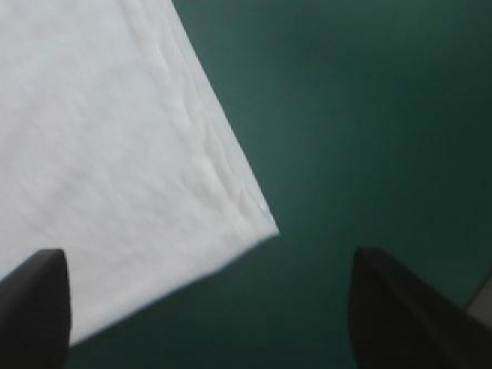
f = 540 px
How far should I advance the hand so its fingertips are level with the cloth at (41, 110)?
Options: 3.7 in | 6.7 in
6.7 in
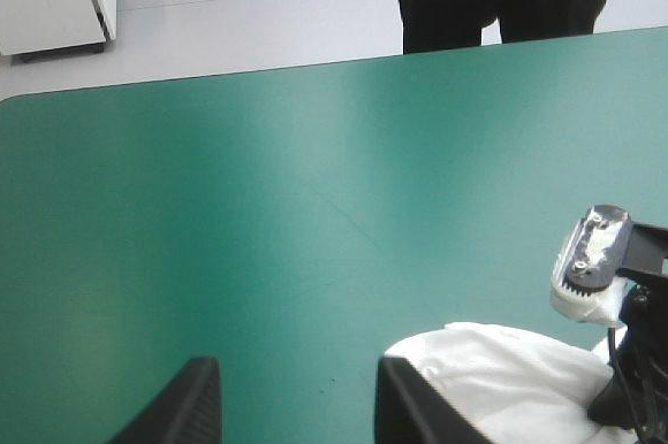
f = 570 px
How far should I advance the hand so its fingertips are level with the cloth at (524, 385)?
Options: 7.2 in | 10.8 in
10.8 in
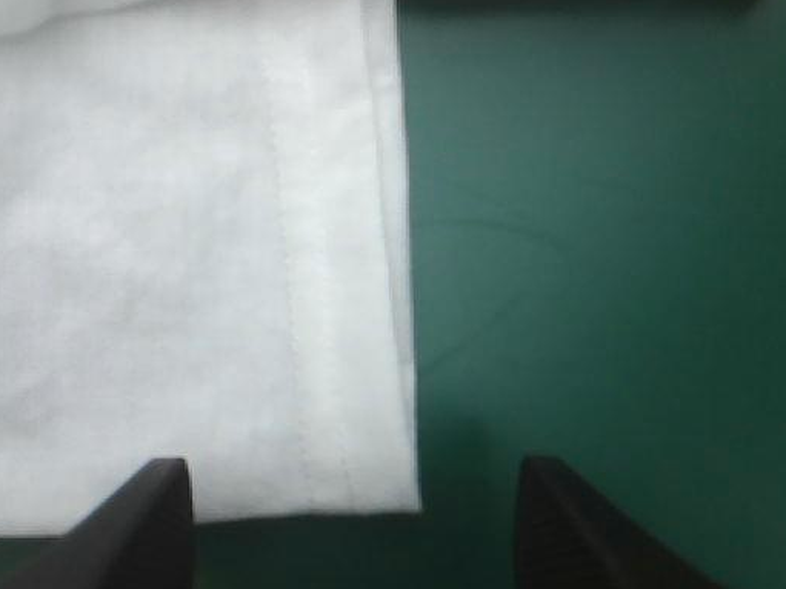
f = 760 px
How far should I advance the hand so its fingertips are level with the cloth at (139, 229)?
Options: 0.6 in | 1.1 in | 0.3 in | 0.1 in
1.1 in
